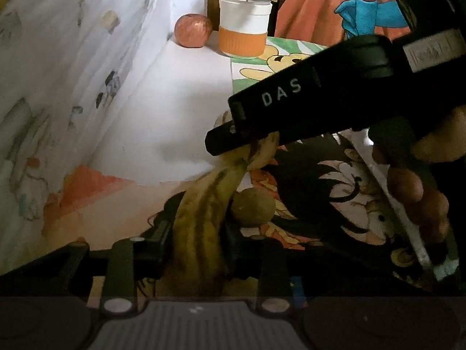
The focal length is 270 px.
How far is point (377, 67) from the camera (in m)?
0.096
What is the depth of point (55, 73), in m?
0.115
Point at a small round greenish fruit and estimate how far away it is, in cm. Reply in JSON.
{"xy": [253, 206], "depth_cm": 16.5}
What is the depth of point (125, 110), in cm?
27.3
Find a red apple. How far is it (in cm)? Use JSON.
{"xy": [193, 31], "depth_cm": 40.6}
